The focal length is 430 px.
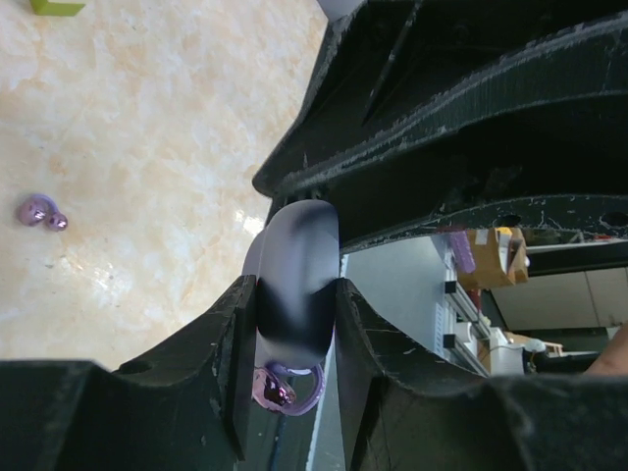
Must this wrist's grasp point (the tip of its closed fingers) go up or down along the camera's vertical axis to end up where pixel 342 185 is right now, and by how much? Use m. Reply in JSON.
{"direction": "up", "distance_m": 0.039}

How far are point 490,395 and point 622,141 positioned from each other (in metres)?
0.140

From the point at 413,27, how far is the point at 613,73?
59mm

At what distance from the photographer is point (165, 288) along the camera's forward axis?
35.2 centimetres

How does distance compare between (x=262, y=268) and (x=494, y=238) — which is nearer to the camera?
(x=262, y=268)

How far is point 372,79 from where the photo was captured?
0.146 metres

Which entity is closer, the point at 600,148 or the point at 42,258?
the point at 600,148

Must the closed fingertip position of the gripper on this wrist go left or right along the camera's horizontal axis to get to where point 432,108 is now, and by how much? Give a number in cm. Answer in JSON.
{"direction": "right", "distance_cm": 4.1}

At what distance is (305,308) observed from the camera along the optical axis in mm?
133

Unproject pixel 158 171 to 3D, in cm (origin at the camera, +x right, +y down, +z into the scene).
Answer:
(-13.8, -5.7, 36.7)

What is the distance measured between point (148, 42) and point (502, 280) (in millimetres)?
3157

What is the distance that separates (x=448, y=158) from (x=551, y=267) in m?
4.426

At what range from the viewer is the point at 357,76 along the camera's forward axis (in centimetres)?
15.0

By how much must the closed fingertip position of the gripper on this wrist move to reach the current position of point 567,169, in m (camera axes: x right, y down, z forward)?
(0.095, -0.042, 0.000)

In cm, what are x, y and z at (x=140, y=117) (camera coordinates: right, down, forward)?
(-15.1, -10.3, 36.1)

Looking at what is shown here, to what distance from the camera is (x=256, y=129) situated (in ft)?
1.620

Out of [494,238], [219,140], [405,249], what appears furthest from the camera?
[494,238]

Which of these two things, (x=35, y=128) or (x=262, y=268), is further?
(x=35, y=128)

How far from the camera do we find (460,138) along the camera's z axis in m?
0.169

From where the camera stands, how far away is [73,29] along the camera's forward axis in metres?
0.321

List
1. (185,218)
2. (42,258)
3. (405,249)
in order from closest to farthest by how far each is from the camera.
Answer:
(42,258)
(185,218)
(405,249)

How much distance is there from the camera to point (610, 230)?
15.1 centimetres

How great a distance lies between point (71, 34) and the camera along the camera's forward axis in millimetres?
318

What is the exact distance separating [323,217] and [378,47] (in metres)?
0.066

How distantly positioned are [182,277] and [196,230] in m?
0.049

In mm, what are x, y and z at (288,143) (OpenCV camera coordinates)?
(-9, -30, 140)

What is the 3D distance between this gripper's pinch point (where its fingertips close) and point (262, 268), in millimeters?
15
